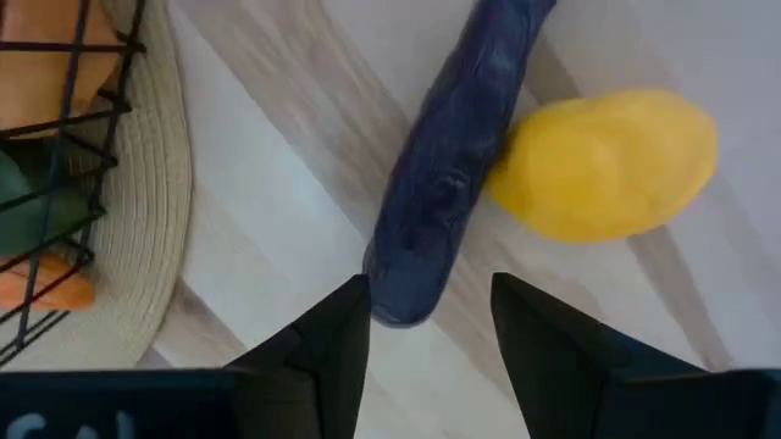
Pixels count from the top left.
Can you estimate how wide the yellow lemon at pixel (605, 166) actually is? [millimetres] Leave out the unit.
45
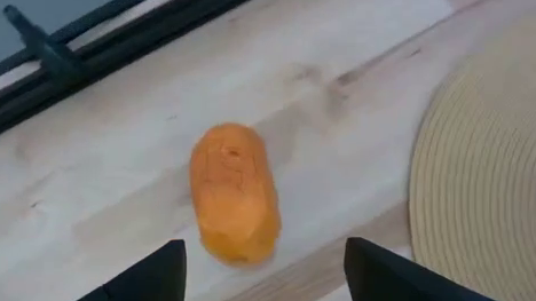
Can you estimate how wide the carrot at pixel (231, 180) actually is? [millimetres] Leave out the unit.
50
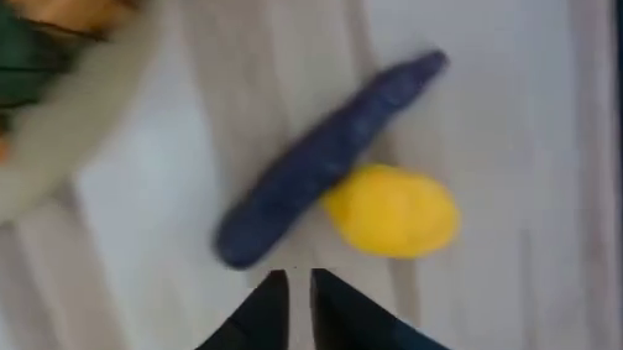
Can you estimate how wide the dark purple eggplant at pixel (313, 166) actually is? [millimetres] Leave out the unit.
30
